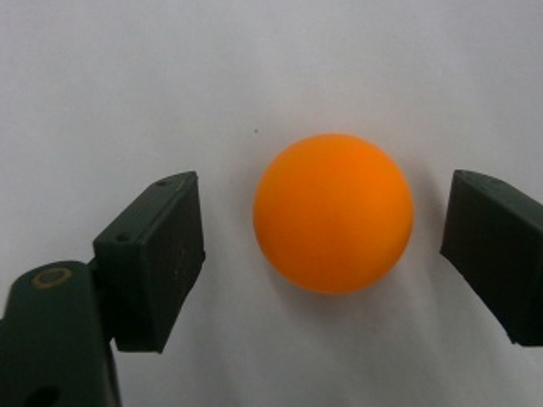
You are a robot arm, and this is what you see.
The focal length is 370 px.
Prompt: Before I do anything, I need to know how wide the orange ball is.
[A] 0.269m
[B] 0.038m
[C] 0.140m
[D] 0.073m
Response: [B] 0.038m

